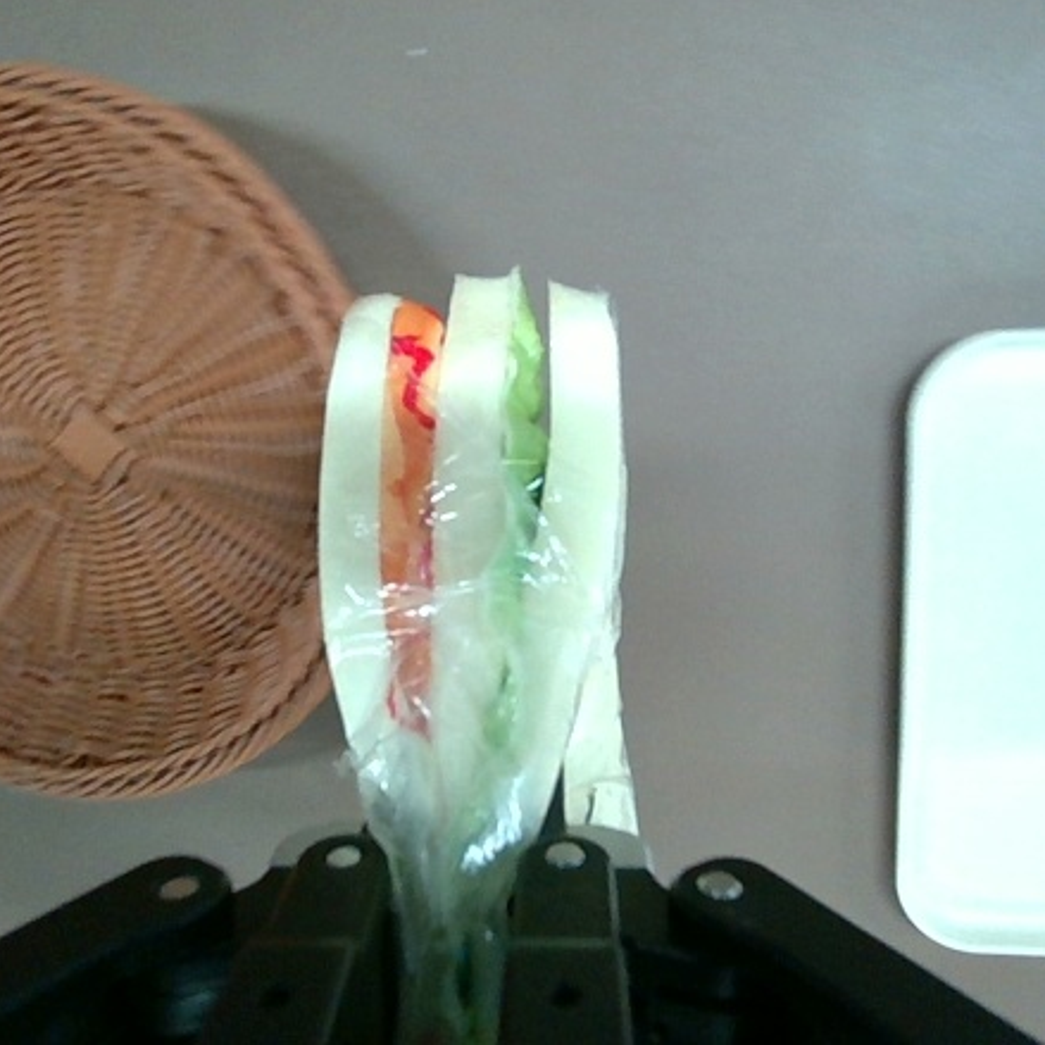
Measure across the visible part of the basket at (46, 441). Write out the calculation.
Actual size ~ 28.8 cm
Opposite edges: (39, 789), (82, 76)
Size in pixels = sqrt((82 - 39)**2 + (789 - 76)**2) = 714 px
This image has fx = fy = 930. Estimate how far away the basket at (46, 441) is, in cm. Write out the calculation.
Depth = focal length * actual size / size in pixels = 930 * 28.8 / 714 = 37.5 cm
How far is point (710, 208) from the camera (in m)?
0.359
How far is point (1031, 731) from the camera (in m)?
0.379
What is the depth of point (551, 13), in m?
0.353
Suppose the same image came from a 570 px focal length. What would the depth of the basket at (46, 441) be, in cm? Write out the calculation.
Depth = focal length * actual size / size in pixels = 570 * 28.8 / 714 = 23.0 cm
